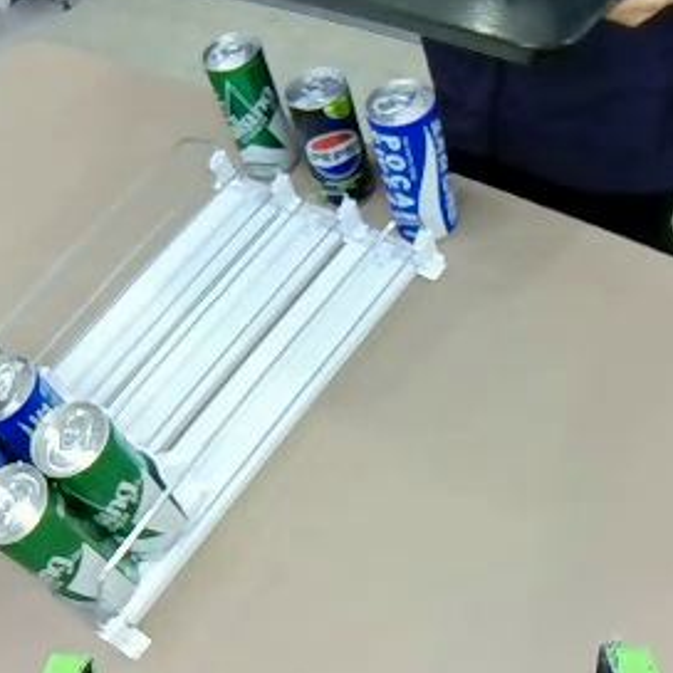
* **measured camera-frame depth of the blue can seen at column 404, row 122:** 0.616m
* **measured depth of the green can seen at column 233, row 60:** 0.700m
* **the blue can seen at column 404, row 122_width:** 0.052m
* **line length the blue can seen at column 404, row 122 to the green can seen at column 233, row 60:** 0.180m
